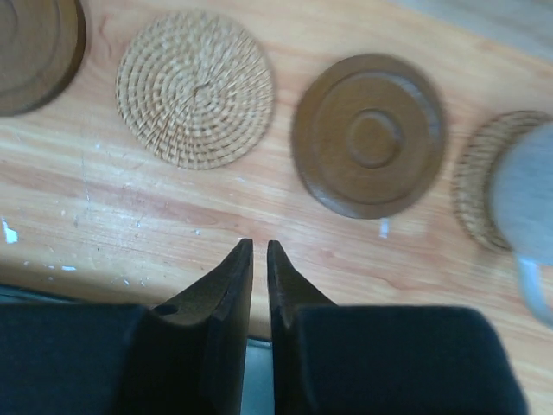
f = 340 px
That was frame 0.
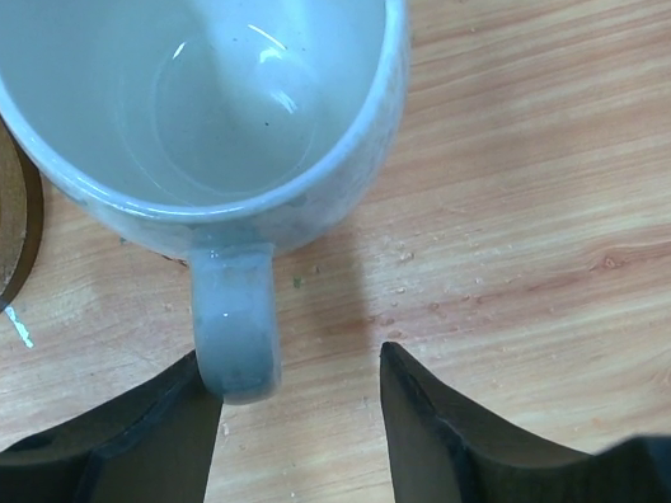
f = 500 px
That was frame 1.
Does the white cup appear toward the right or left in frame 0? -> right
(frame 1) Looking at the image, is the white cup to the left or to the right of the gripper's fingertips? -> left
